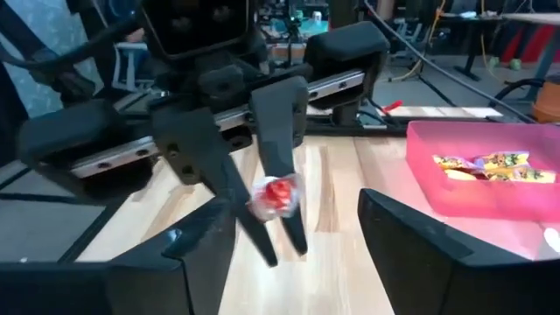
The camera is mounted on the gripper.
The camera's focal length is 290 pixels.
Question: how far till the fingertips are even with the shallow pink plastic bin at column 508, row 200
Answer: 22.5 cm

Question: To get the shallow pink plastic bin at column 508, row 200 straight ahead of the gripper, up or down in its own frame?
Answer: down

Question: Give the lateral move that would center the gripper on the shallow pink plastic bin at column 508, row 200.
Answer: 28.7 cm right

